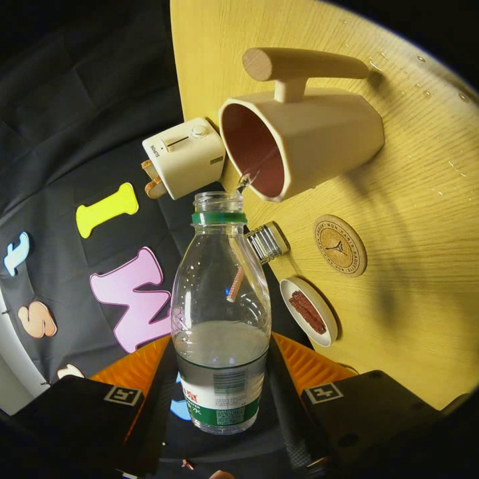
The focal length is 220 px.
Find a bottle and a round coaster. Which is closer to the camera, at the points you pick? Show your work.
Bottle: pixel (221, 293), depth ~ 10.5 cm
Round coaster: pixel (336, 237), depth ~ 25.8 cm
Compare the depths: 10.5 < 25.8
Closer to the camera: bottle
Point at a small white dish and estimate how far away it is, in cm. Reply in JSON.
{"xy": [289, 281], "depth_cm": 45.3}
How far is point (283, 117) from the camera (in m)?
0.088
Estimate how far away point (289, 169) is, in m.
0.105
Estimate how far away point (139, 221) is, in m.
0.763
